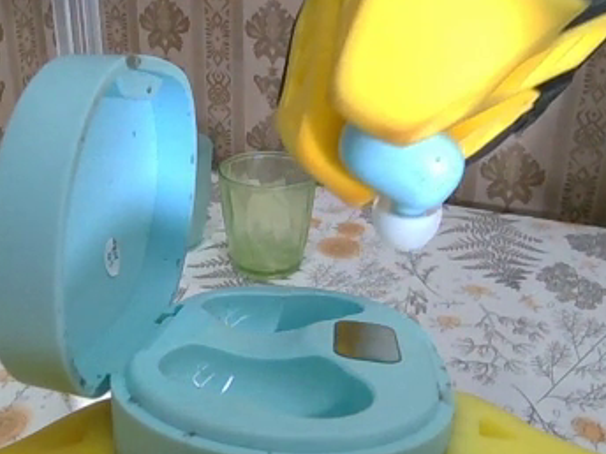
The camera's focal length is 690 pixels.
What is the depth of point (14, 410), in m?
0.436
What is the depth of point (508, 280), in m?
0.587
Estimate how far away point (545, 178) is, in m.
0.738
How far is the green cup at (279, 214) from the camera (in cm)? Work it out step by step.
True size ~ 7.2 cm
Endpoints: (224, 214), (310, 214)
Apparent size = 310 - 224 = 86 px
Depth = focal length * true size / apparent size = 690 * 7.2 / 86 = 57.8 cm
